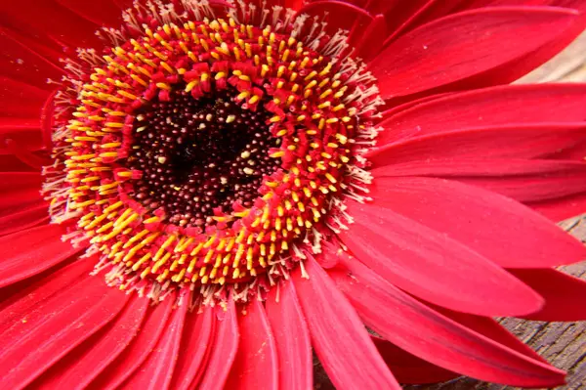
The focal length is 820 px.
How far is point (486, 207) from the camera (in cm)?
7.2
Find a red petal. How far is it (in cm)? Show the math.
Pixel: (469, 52)
Opposite edges: (373, 73), (576, 13)
Apparent span = √((576 - 373)² + (73 - 13)²) = 212 px
Physical span ≈ 1.9 cm
Distance from the camera = focal length × physical span / apparent span = 820 × 1.9 / 212 = 7.3 cm
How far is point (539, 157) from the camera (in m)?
0.07
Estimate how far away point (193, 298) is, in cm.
9.2
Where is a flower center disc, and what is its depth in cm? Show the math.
Pixel: (200, 155)
Opposite edges: (130, 167), (274, 138)
Apparent span = √((274 - 130)² + (167 - 138)²) = 147 px
Physical span ≈ 1.6 cm
Distance from the camera = focal length × physical span / apparent span = 820 × 1.6 / 147 = 8.9 cm
